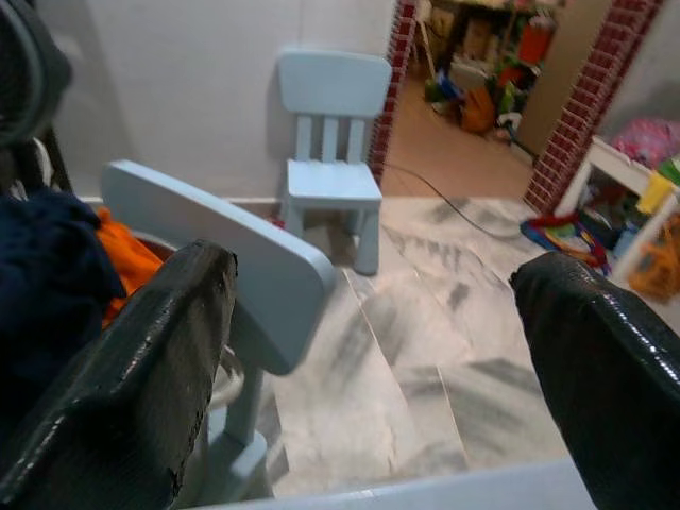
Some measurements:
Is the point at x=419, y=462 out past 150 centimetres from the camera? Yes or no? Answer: No.
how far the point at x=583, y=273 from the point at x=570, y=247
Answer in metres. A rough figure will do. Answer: ~1.96 metres
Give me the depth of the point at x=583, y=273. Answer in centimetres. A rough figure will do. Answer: The camera is 9 centimetres from the point at x=583, y=273.
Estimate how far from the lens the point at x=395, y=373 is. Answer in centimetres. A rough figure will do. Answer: It's about 120 centimetres away.
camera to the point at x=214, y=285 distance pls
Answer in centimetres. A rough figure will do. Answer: 8 centimetres.
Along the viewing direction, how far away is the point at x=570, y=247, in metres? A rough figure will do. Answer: Somewhere near 1.81 metres.
